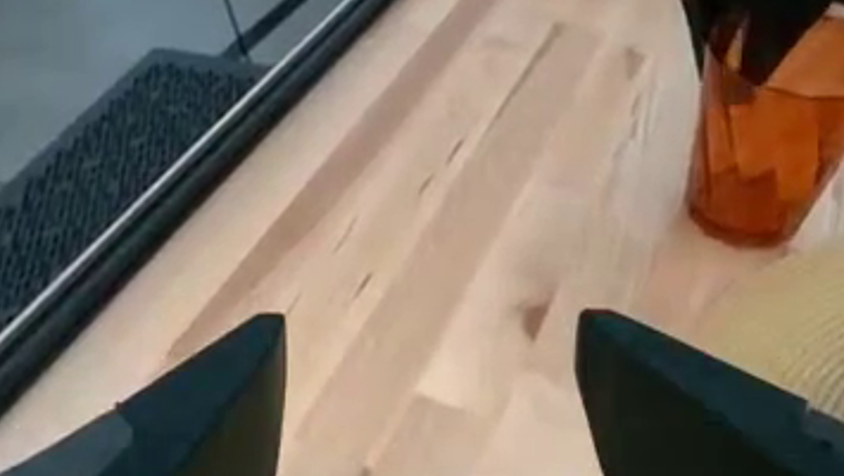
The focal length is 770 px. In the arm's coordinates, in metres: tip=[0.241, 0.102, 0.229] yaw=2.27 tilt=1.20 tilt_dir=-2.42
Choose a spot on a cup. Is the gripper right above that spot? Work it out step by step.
Cup: at (776, 129)
Spot straight below the gripper: below the picture
Error right in the picture: about 0.186 m
Error up in the picture: about 0.252 m
Picture right, in the arm's axes = (cos(yaw), sin(yaw)) = (cos(2.27), sin(2.27)) = (-0.644, 0.765)
Picture up, in the arm's axes = (-sin(yaw), cos(yaw)) = (-0.765, -0.644)
Move = error right * picture right + error up * picture up = 0.186 * (-0.644, 0.765) + 0.252 * (-0.765, -0.644) = (-0.313, -0.020) m
Target = tip + move = (0.241, 0.102) + (-0.313, -0.020) = (-0.072, 0.082) m
Distance to move = sqrt((-0.313)^2 + (-0.020)^2) = 0.314 m
Lined up (within 0.02 m)? 0.314 >= 0.02, so no
